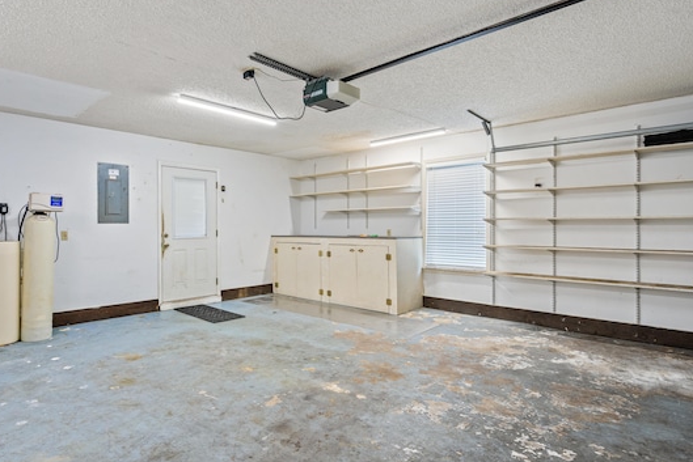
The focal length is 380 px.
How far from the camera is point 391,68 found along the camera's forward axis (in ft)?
11.0

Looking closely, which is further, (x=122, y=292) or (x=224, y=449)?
(x=122, y=292)

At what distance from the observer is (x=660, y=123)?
435 centimetres

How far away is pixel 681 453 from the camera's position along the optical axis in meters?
2.22

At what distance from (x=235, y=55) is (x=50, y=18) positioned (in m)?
1.20

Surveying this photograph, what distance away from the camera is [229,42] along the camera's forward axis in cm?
278

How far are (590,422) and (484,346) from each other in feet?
5.11

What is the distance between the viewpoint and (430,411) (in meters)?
2.59

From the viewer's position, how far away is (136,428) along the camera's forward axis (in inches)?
88.8

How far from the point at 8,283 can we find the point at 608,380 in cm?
569

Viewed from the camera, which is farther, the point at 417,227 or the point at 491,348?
the point at 417,227

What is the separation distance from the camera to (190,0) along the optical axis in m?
2.27

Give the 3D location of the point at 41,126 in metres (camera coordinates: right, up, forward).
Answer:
(-3.73, 1.28, 4.45)

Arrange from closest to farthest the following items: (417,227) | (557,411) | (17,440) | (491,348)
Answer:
(17,440)
(557,411)
(491,348)
(417,227)

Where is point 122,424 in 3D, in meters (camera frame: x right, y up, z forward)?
(-1.42, -1.23, 2.29)

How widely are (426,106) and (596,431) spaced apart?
3.34m

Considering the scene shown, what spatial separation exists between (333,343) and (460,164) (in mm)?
3248

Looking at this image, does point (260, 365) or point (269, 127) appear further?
point (269, 127)

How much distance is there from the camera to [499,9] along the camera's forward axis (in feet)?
8.35

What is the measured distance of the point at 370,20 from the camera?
258 cm

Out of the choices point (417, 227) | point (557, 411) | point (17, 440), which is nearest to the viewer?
point (17, 440)

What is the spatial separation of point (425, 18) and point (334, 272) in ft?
13.6

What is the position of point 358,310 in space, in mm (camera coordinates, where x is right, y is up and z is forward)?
(158, -1195, 5708)
